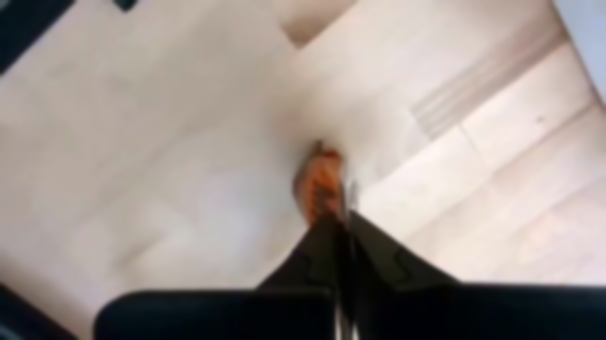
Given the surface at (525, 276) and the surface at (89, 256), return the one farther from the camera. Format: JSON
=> {"value": "surface at (525, 276)"}
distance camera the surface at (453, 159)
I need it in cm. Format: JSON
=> {"value_cm": 19.5}
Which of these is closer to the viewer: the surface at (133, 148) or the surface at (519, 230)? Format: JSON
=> {"value": "surface at (133, 148)"}
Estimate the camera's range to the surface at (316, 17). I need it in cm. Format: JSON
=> {"value_cm": 16.6}
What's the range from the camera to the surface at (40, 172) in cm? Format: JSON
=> {"value_cm": 17.9}
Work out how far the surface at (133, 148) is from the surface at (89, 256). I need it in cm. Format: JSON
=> {"value_cm": 8.1}
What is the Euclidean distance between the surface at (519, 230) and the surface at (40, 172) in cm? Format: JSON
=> {"value_cm": 31.2}
